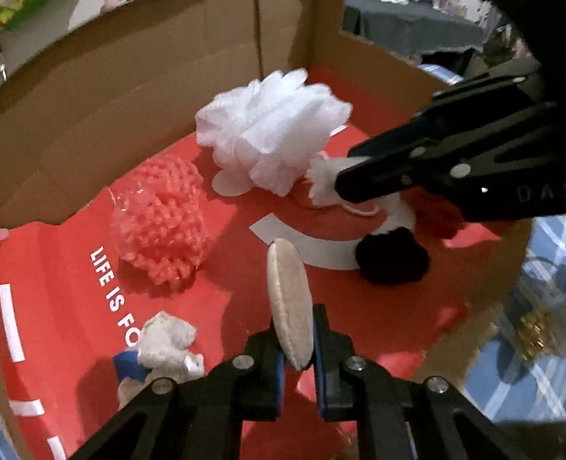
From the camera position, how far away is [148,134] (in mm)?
196

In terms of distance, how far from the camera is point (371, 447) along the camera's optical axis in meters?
0.04

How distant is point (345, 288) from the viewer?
153 mm

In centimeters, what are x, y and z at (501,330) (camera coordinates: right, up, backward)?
(15.8, -7.1, -13.4)

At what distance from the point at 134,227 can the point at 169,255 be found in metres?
0.03

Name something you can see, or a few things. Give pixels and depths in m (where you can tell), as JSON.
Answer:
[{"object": "pink mesh pouf", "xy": [162, 221]}, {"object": "small grey-and-blue plush", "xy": [162, 347], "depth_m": 0.101}]

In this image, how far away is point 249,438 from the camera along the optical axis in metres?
0.11

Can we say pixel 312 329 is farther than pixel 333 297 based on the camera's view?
No

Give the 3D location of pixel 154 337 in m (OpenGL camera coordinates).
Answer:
(-0.059, -0.048, -0.103)

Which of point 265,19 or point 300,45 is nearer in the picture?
point 265,19

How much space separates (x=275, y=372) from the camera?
76mm

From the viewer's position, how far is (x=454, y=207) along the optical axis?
6.03 inches

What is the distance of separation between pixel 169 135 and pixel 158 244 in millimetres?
131

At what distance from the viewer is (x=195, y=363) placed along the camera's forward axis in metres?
0.12

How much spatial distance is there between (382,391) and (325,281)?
9.5 cm

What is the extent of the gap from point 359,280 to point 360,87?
18.8 centimetres

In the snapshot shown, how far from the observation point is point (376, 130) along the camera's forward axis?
22.5 cm

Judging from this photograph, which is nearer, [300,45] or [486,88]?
[486,88]
